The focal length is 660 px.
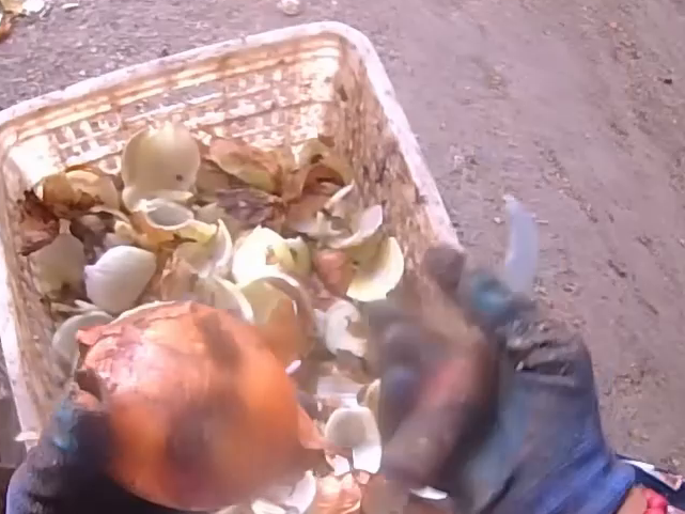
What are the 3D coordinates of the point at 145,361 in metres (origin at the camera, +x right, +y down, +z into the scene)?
(-0.070, 0.036, 0.226)

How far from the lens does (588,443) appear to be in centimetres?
26.5

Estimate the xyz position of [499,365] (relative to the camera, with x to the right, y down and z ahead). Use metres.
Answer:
(0.076, 0.050, 0.310)

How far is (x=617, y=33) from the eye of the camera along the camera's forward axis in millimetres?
1033

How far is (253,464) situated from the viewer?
0.762 feet

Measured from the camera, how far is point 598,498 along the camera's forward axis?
255 millimetres

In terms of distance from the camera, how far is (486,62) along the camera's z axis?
950 mm

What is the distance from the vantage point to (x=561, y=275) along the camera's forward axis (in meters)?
0.835

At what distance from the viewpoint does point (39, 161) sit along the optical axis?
572mm

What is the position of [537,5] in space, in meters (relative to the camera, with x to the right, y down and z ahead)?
(0.329, -0.430, 1.015)

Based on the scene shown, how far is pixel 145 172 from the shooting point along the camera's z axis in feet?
2.012

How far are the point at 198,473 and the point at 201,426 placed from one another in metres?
0.017

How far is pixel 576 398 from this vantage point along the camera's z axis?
26.7 cm
